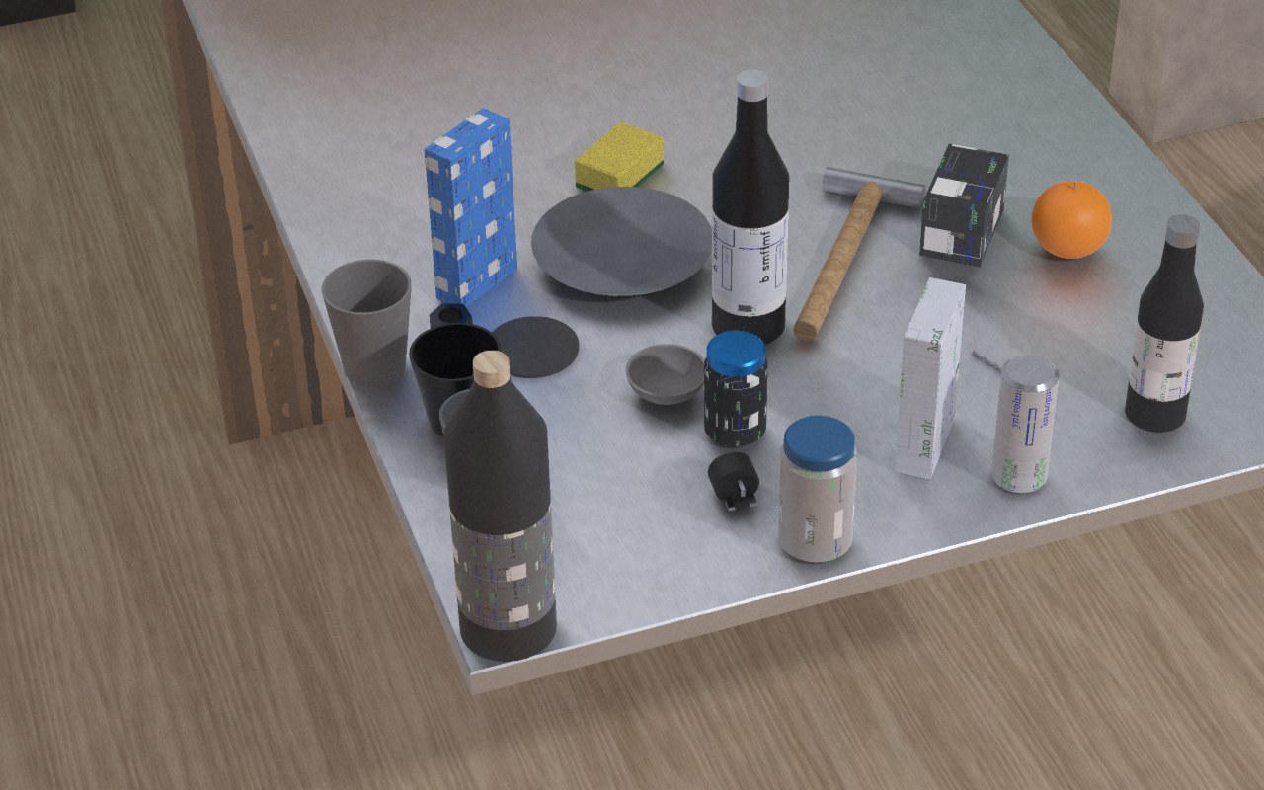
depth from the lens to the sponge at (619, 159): 2.86 m
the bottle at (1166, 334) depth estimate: 2.47 m
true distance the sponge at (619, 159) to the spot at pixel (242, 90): 0.49 m
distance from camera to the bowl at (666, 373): 2.63 m
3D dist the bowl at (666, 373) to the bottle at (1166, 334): 0.50 m
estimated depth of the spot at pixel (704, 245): 2.76 m
